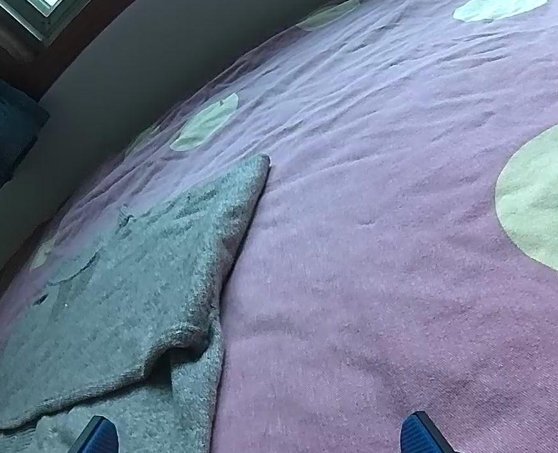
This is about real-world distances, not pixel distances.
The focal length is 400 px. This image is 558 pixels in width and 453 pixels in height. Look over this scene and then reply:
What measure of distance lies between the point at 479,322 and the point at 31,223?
3.400 feet

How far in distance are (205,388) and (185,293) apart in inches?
2.67

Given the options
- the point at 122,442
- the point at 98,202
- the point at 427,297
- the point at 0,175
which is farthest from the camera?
the point at 0,175

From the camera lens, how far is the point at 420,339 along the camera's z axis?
122mm

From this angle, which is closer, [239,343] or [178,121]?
[239,343]

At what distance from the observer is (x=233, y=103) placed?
0.483 meters

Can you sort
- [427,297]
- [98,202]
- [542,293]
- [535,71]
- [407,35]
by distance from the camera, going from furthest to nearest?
[98,202], [407,35], [535,71], [427,297], [542,293]

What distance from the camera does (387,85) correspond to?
0.928ft

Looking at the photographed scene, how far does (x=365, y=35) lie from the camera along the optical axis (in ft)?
1.336

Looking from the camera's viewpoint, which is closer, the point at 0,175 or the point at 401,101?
the point at 401,101

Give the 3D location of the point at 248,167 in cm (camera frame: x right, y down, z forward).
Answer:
(-2.2, -4.5, 29.4)

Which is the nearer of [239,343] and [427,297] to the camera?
[427,297]

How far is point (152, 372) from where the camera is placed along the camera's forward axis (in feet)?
0.612

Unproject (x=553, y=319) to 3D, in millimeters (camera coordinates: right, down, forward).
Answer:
(85, 23, 98)

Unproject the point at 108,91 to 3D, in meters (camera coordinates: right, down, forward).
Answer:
(-0.339, -0.292, 0.725)

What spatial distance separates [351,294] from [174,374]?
0.293 feet

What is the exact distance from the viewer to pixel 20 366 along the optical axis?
1.127 ft

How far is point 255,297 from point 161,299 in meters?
0.078

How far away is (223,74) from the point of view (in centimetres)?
60.8

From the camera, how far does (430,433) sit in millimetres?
85

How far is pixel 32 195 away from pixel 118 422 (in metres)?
0.863

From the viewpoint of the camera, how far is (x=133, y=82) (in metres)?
0.720

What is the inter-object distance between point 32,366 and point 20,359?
0.214 ft
